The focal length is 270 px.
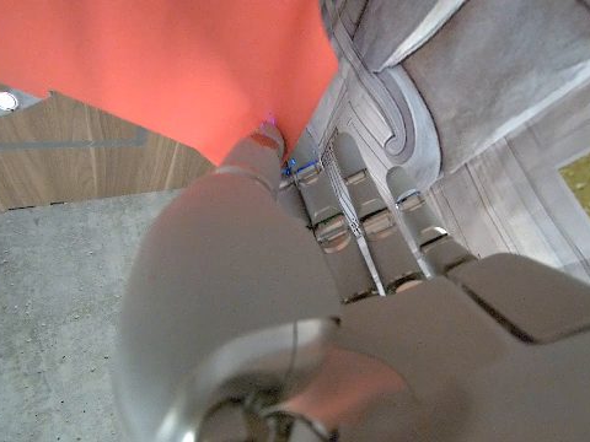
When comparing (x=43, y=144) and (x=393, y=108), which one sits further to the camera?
(x=43, y=144)

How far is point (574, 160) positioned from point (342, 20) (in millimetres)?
381

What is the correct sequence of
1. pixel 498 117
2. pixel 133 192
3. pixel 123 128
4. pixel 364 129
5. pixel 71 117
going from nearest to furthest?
1. pixel 498 117
2. pixel 364 129
3. pixel 71 117
4. pixel 123 128
5. pixel 133 192

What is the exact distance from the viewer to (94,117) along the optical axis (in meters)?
0.549

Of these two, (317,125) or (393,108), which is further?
(317,125)

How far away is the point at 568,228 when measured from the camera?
26.1 cm

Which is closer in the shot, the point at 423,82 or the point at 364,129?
the point at 423,82

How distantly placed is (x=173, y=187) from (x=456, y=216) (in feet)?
2.589

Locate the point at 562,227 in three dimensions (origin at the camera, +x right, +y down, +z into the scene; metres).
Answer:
(0.278, 0.006, 0.265)

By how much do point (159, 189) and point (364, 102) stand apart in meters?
0.667

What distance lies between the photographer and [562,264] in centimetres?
26.8

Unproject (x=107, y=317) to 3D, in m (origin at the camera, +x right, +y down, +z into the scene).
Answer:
(-0.449, 0.214, 0.684)

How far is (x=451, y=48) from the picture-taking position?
1.136 feet

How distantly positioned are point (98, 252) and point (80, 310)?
0.133m

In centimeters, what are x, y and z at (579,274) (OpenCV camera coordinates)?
(28.9, 5.0, 25.8)

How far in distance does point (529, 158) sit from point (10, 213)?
99.9 cm

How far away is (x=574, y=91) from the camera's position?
0.858 feet

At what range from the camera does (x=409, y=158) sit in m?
0.433

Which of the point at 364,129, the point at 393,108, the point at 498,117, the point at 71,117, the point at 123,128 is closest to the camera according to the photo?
the point at 498,117

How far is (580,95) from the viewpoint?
25.7cm

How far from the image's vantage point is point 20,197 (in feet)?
2.143

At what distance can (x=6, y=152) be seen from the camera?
54.2 centimetres

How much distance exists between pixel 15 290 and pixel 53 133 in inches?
13.29
